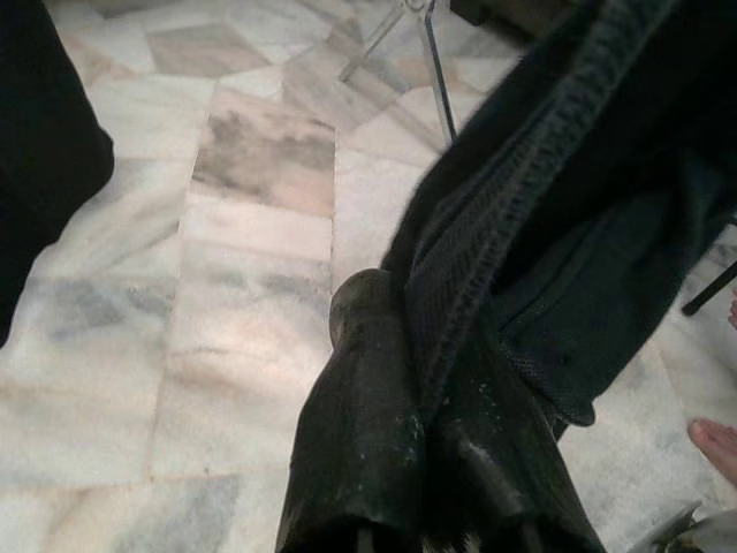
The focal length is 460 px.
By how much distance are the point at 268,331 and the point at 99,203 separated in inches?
17.27

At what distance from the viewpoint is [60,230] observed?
0.801 m

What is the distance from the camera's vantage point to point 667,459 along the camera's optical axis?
77.8 cm

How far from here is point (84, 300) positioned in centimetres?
77.8

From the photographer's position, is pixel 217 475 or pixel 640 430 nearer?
pixel 217 475

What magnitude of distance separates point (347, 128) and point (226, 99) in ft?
0.996

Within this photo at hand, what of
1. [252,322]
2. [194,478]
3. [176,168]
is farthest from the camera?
[176,168]

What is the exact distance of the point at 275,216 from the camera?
0.925 meters

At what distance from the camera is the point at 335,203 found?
0.961 m

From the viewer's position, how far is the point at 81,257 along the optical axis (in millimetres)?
821

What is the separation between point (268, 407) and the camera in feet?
2.373

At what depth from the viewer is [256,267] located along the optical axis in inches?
33.62

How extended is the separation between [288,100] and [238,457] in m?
0.837

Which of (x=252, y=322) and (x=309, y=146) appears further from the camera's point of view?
(x=309, y=146)

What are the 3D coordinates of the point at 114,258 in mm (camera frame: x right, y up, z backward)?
(-462, 39, -828)

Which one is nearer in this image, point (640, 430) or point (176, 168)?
point (640, 430)

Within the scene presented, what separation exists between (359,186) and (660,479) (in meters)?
0.773

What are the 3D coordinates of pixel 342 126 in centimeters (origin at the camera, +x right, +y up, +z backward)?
(-6.3, 37.0, -109.9)

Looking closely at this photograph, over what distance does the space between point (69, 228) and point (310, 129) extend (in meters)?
0.544

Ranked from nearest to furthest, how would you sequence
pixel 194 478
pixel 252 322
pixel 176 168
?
pixel 194 478 < pixel 252 322 < pixel 176 168

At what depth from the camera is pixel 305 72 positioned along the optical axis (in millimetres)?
1204

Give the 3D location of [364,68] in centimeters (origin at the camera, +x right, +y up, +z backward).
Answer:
(-1.2, 57.5, -124.0)

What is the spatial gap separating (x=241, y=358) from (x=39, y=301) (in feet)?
1.173
